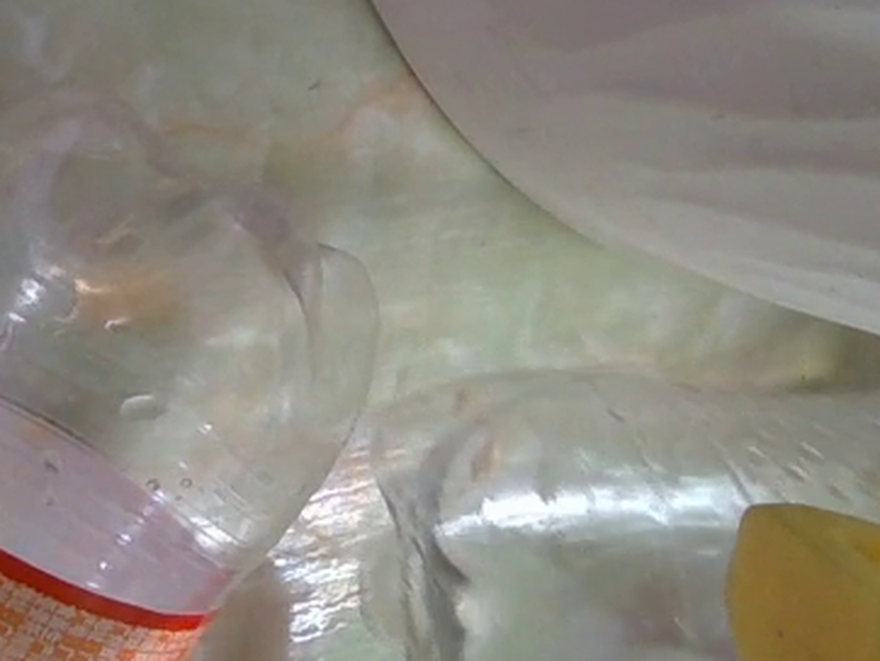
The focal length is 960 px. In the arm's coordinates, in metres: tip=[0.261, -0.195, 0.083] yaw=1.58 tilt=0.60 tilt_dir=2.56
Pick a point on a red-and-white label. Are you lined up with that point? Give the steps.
Red-and-white label: pixel (54, 657)
Where the gripper would land, going straight down: (175, 361)
Error right in the image: about -0.024 m
Error up in the image: about -0.019 m
Image right, in the arm's axes = (cos(yaw), sin(yaw)) = (cos(1.58), sin(1.58)) = (-0.009, 1.000)
Image up, in the arm's axes = (-sin(yaw), cos(yaw)) = (-1.000, -0.009)
Move = error right * image right + error up * image up = -0.024 * (-0.009, 1.000) + (-0.019) * (-1.000, -0.009) = (0.019, -0.024) m
Target = tip + move = (0.261, -0.195) + (0.019, -0.024) = (0.280, -0.219) m
Distance to move = sqrt(0.019^2 + (-0.024)^2) = 0.031 m
Lined up (within 0.02 m)? 0.031 >= 0.02, so no
